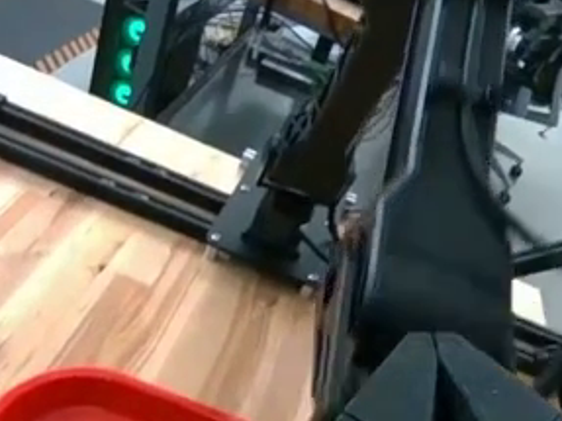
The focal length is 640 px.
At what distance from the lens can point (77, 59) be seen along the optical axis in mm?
2790

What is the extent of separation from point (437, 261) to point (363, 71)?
26.0cm

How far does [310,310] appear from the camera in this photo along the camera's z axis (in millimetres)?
663

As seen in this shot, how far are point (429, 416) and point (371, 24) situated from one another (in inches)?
15.68

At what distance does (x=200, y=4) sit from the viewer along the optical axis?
2065mm

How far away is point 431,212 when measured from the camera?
261 millimetres

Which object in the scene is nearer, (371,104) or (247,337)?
(371,104)

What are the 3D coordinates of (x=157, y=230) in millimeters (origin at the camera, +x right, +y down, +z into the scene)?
(-125, 22, 692)

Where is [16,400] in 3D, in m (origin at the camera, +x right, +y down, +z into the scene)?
(-0.179, 0.132, 0.460)

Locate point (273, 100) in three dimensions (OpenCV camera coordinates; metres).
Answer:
(-0.021, -0.480, 2.876)

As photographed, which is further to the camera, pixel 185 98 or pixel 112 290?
pixel 185 98

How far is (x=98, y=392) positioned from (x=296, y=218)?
269 millimetres

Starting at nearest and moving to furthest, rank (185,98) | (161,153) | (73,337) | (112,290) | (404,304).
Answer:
(404,304) < (73,337) < (112,290) < (161,153) < (185,98)

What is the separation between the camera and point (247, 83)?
2.925m

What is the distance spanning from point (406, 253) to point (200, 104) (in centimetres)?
242.7

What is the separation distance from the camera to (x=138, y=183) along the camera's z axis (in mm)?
732

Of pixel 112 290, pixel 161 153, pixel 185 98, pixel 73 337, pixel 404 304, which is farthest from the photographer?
pixel 185 98

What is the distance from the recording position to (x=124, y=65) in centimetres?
221.1

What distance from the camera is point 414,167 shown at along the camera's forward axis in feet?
0.884

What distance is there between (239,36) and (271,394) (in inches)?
99.78

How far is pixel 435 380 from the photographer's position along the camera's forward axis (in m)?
0.083

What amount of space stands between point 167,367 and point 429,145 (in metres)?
0.356

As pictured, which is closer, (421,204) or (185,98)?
(421,204)
